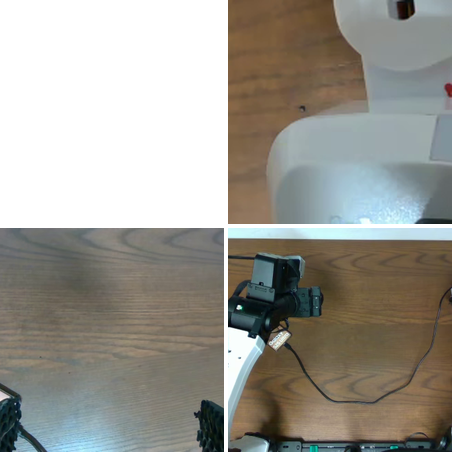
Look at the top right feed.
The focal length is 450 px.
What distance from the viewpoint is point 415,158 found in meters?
0.074

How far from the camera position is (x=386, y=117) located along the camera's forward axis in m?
0.082

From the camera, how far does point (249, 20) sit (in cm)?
15.2

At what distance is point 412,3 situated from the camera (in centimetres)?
10.2

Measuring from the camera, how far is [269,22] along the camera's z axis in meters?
0.149

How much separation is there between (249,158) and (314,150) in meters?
0.085

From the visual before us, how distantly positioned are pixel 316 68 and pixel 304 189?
6.5cm

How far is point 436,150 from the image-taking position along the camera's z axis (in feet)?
0.241

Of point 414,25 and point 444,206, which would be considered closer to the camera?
point 444,206

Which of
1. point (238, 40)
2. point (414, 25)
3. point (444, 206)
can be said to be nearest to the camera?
point (444, 206)

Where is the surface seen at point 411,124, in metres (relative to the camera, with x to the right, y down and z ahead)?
(0.013, 0.002, 0.079)

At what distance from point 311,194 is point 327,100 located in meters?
0.062

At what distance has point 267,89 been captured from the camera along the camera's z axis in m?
0.154

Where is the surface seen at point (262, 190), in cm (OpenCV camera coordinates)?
(-2.8, 2.9, 16.4)

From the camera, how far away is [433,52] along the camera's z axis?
0.099 m

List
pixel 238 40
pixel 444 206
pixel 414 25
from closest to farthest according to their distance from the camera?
pixel 444 206
pixel 414 25
pixel 238 40

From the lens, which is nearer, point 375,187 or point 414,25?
point 375,187

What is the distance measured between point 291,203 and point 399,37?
1.72 inches

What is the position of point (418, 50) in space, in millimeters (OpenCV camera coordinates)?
(18, -14, 100)

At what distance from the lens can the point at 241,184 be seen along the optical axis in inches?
6.63

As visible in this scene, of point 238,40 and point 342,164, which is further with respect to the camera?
point 238,40

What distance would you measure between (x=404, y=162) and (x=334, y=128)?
0.054ft

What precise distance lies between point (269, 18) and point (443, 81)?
71 mm
